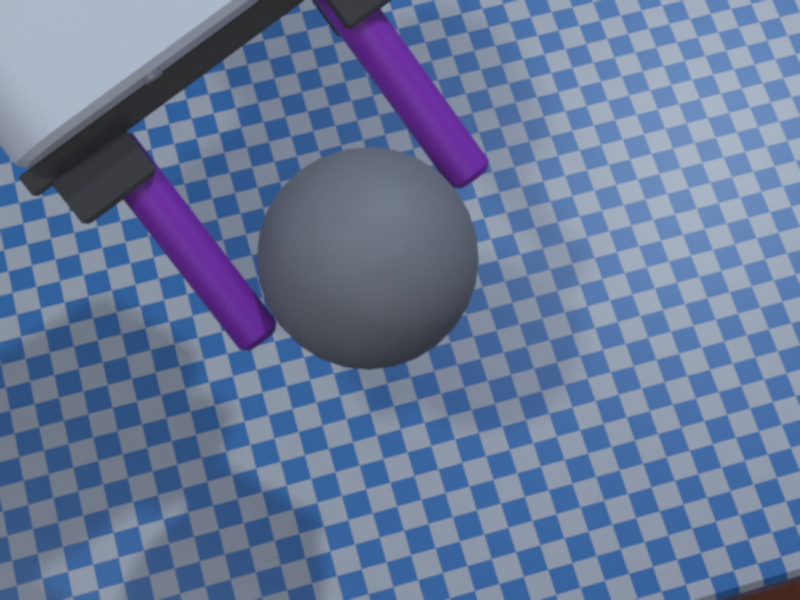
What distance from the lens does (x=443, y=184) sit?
33.7 cm

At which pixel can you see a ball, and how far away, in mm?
(367, 258), 319 mm

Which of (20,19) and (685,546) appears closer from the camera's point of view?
(20,19)

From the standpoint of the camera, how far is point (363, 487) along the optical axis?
44.5 cm

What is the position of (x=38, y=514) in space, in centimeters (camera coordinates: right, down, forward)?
(-11.7, 7.0, 44.0)

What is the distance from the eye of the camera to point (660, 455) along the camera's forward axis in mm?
451

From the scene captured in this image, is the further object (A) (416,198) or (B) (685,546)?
(B) (685,546)

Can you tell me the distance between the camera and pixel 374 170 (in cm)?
32.8

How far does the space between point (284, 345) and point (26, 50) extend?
0.180 m

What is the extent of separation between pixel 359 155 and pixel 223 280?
0.046m

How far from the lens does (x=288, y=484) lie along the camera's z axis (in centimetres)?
44.5

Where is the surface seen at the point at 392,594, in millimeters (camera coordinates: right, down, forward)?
(-2, 94, 433)

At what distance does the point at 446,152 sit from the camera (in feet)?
1.125

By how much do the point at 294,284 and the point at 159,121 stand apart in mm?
186

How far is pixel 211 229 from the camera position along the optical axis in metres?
0.477

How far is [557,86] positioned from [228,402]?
0.168 meters

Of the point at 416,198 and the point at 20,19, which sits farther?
the point at 416,198

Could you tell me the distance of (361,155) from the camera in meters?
0.334
